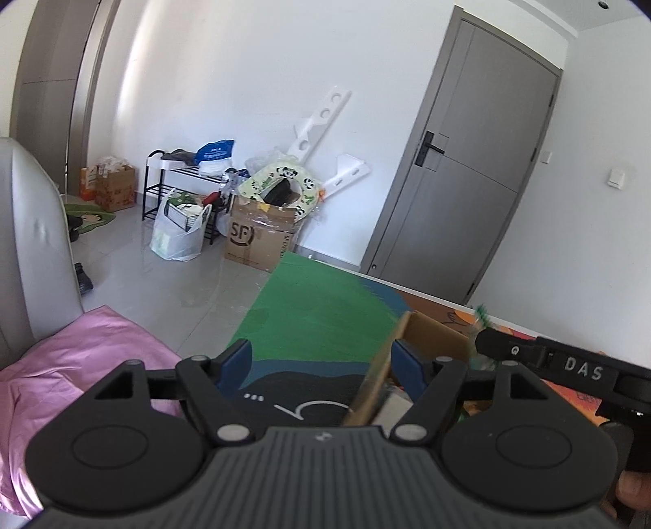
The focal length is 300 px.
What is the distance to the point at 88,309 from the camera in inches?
42.99

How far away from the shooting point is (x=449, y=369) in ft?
0.296

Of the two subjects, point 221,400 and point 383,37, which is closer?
point 221,400

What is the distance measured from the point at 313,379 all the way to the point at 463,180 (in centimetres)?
180.8

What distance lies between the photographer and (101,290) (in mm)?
1226

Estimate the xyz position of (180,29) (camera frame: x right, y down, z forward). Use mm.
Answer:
(-994, -1696, 1430)

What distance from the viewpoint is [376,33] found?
1377mm

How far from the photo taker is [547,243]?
1312 mm

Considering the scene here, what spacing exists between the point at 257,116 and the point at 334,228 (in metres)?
0.879

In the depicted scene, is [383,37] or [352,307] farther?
[383,37]

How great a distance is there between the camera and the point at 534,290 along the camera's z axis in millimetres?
1333

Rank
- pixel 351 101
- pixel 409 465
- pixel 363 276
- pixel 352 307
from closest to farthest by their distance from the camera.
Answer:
1. pixel 409 465
2. pixel 352 307
3. pixel 363 276
4. pixel 351 101

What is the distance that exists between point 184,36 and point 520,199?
2.564m

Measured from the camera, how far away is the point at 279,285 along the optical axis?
443mm

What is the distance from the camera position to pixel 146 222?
74.18 inches

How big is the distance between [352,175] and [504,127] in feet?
3.492

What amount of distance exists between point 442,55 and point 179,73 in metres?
1.722

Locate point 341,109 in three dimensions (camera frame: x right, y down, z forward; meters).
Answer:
(0.114, -0.969, 1.622)

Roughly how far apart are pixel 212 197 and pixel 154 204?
592 mm

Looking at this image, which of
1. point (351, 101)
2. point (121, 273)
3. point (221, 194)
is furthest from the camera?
point (221, 194)

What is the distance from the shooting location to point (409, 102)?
155.0 centimetres

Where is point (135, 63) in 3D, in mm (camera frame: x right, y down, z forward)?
(-1418, -1583, 1549)

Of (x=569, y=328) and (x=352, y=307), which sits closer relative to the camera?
(x=352, y=307)
